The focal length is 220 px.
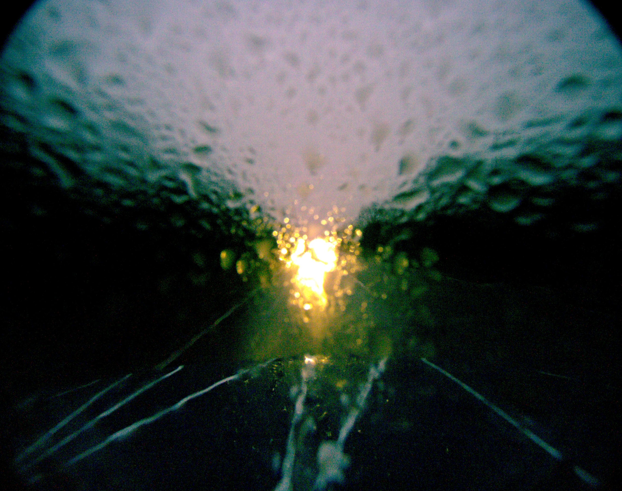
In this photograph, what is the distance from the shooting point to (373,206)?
46.4m

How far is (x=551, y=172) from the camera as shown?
10180mm

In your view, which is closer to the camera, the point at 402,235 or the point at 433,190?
the point at 433,190

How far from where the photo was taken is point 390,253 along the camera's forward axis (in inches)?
1057

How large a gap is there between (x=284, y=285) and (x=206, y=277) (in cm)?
566

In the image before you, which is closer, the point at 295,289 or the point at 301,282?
the point at 295,289

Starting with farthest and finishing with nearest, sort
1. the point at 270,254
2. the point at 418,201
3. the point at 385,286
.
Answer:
the point at 270,254, the point at 418,201, the point at 385,286

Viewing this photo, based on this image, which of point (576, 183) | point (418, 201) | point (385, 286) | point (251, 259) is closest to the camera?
point (385, 286)

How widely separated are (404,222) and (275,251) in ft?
76.8

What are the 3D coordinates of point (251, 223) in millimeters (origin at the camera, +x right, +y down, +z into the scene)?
(-7517, -3096, 27201)

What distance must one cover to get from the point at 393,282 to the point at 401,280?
0.61 metres

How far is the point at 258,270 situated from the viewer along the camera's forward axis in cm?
1649

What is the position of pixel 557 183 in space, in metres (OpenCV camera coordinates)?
(12.37, -3.25, 11.00)

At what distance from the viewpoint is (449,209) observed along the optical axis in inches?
636

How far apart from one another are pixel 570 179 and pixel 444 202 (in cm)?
910

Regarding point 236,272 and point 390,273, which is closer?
point 390,273

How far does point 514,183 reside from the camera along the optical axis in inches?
458

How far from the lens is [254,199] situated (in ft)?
138

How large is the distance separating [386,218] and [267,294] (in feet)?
94.6

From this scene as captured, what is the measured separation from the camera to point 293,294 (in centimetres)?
763

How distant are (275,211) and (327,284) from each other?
33480 millimetres

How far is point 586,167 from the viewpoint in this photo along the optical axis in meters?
9.57

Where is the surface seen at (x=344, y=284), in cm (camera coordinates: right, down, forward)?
(132, 151, 896)
